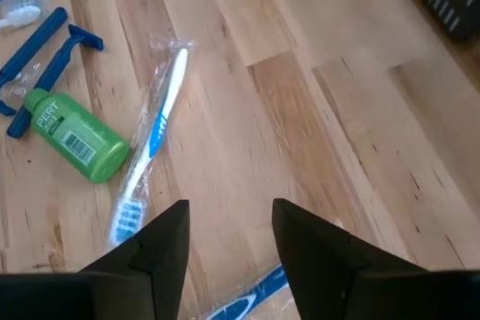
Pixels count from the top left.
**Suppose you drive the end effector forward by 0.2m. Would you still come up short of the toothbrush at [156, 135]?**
nope

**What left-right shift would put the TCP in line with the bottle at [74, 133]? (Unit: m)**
left by 0.110

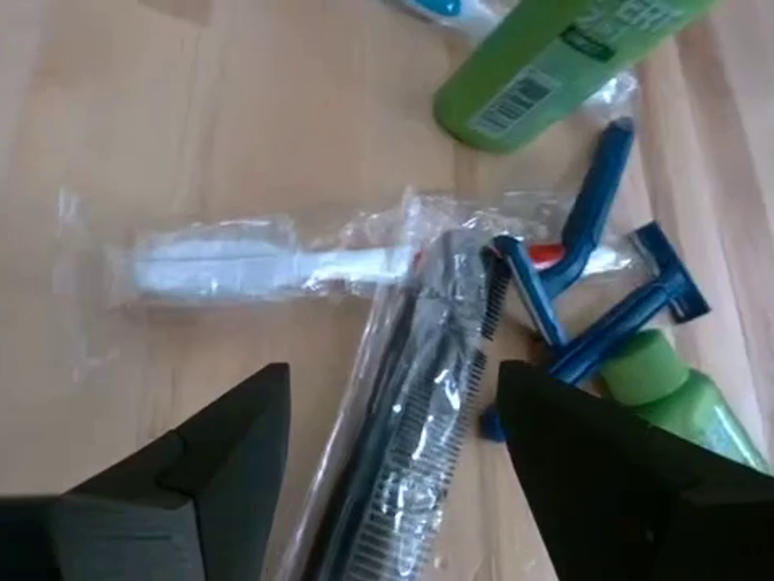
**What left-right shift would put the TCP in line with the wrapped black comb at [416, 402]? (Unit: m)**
right by 0.005

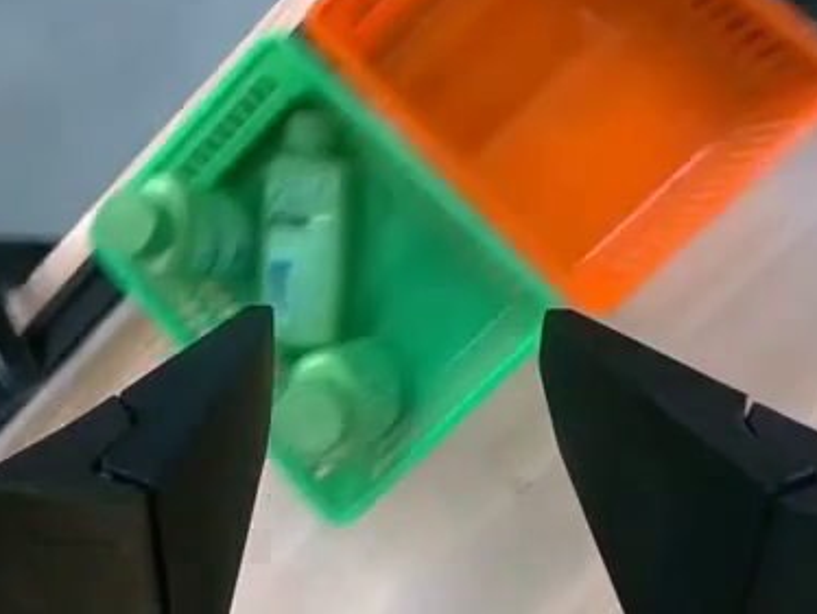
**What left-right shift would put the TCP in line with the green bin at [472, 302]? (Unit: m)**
right by 0.042

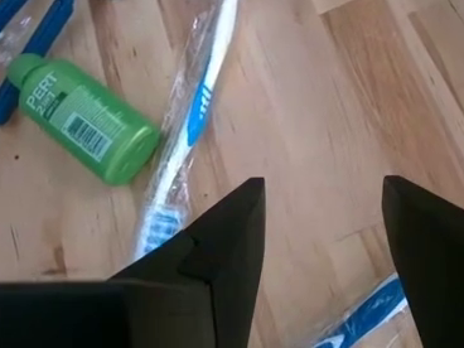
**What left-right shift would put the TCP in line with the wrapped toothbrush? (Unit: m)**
left by 0.065

